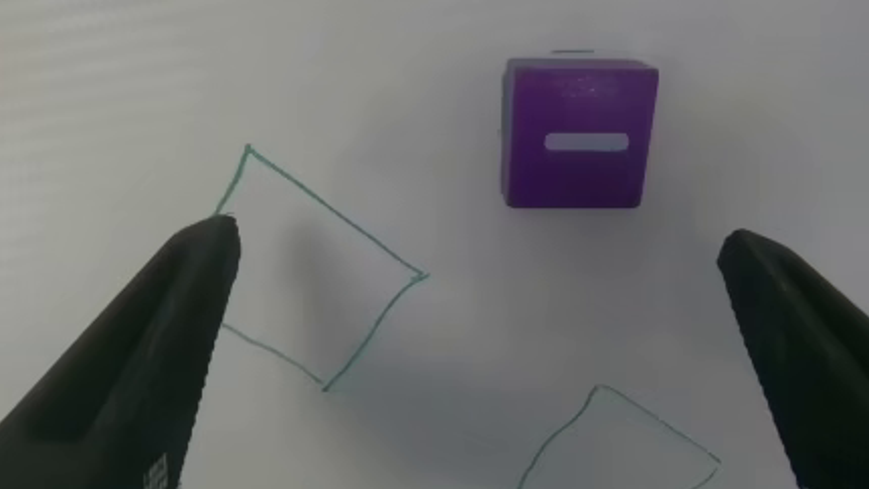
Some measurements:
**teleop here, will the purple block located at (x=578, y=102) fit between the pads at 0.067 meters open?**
yes

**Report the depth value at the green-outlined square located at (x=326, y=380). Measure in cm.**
17.9 centimeters

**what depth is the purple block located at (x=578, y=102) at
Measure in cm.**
13.3 centimeters

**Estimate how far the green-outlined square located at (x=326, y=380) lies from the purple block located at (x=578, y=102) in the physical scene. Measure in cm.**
9.8 centimeters

